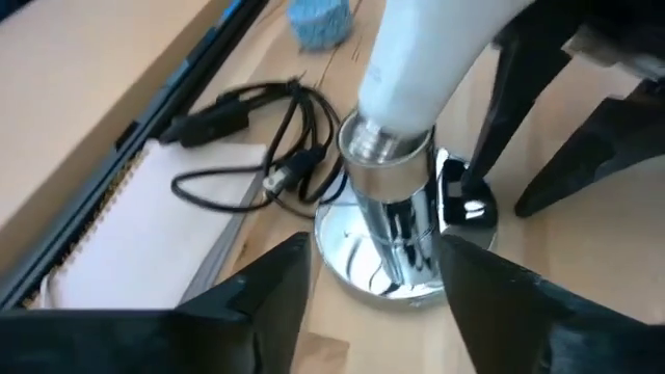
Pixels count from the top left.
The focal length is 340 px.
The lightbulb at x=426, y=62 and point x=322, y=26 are 25.5 centimeters apart.
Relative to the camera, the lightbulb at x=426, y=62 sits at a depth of 9.5 centimeters.
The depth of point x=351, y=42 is 34.1 centimeters.
